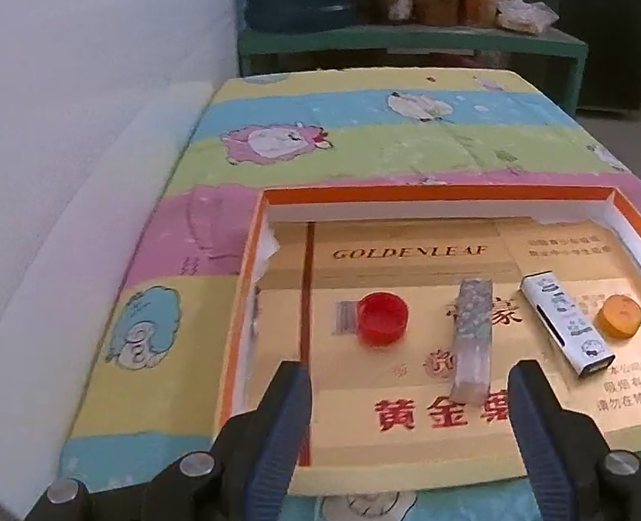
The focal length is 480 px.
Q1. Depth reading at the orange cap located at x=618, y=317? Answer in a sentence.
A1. The distance from the camera to the orange cap located at x=618, y=317 comes out to 26.0 cm.

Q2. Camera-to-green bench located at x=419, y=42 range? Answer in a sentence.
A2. Measured from the camera, the green bench located at x=419, y=42 is 93.7 cm away.

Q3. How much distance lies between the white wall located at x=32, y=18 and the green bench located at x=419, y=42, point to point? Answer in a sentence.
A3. Going straight from the white wall located at x=32, y=18 to the green bench located at x=419, y=42 covers 88.0 cm.

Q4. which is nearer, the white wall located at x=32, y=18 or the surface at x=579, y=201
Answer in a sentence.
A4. Between the white wall located at x=32, y=18 and the surface at x=579, y=201, the lens is nearest to the white wall located at x=32, y=18.

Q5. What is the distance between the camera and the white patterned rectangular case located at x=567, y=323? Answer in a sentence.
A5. Measured from the camera, the white patterned rectangular case located at x=567, y=323 is 25.7 cm away.

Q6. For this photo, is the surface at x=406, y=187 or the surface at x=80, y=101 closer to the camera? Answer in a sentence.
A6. In this photo, of the surface at x=406, y=187 and the surface at x=80, y=101, the one closer to the camera is the surface at x=80, y=101.

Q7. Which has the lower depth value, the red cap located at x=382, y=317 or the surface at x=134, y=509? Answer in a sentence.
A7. When the red cap located at x=382, y=317 and the surface at x=134, y=509 are compared by distance to the camera, the closer is the surface at x=134, y=509.

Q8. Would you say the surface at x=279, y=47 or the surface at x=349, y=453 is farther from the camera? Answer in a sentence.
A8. Of the surface at x=279, y=47 and the surface at x=349, y=453, the one with the larger depth is the surface at x=279, y=47.

